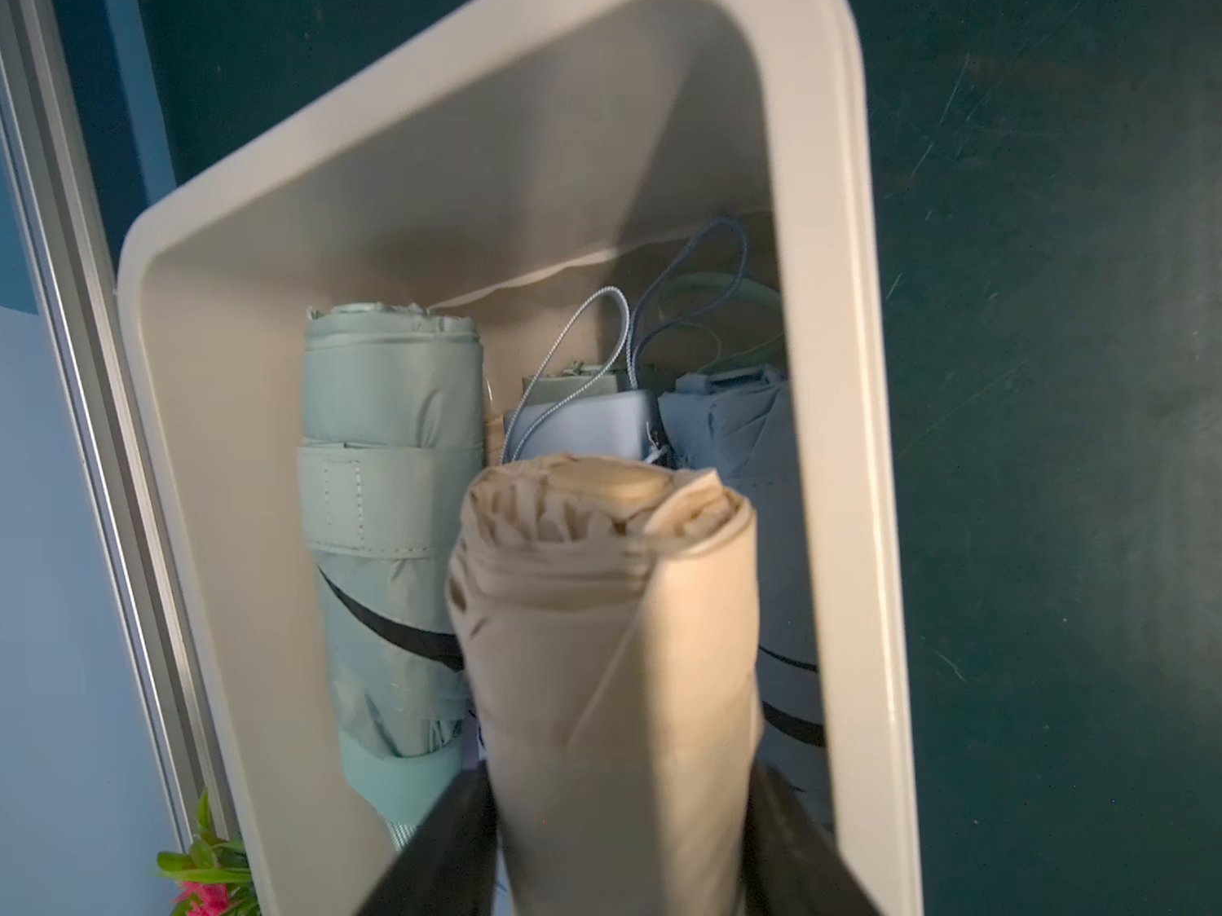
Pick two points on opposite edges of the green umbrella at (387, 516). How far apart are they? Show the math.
Actual size ≈ 14.5 cm
Edges: (374, 809), (398, 307)
Size in the image = √((398 - 374)² + (809 - 307)²) = 503 px
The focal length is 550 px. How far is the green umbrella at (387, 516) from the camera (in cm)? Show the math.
Depth = focal length · actual size / size in the image = 550 · 14.5 / 503 = 15.9 cm
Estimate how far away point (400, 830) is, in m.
0.186
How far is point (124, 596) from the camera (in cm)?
34.0
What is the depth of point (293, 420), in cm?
19.0
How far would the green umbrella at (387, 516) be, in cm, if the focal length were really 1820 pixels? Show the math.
Depth = focal length · actual size / size in the image = 1820 · 14.5 / 503 = 52.5 cm
